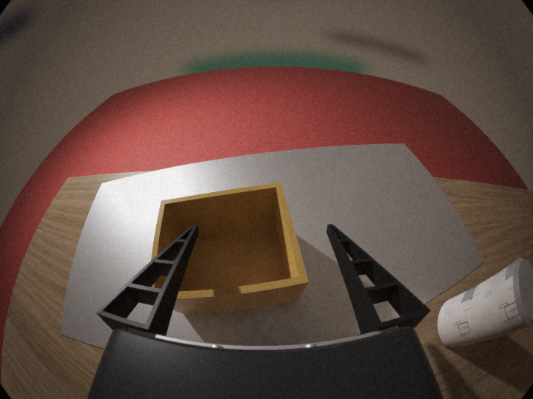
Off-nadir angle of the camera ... 40°
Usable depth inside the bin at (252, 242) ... 66 millimetres
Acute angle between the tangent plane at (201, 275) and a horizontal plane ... 0°
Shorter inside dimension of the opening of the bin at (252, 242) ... 89 millimetres
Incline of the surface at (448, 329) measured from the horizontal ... 90°
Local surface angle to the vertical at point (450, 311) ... 0°
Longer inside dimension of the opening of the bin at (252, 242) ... 112 millimetres
